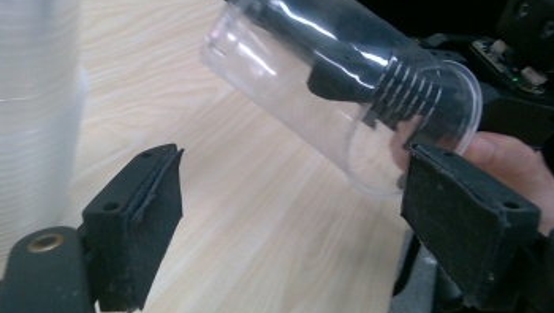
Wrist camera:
the depth at the cup located at (336, 73) in cm? Roughly is fine. Leave out the unit. 14
camera to the spot at (227, 258) distance pls
I need it in cm. Roughly is fine. Leave out the unit. 23
Say how far the cup located at (336, 73) is from the spot at (34, 73). I need it in cm. Roughly is fine. Leave out the unit. 11
camera to the spot at (447, 179) distance pls
I need it in cm. Roughly is fine. Leave out the unit. 8
What's the spatial distance between the spot at (147, 84) and the spot at (447, 179) in cm? Roughly is fine. Leave out the unit. 28
Range to the spot at (26, 120) in cm? Roughly is fine. Leave out the unit. 12
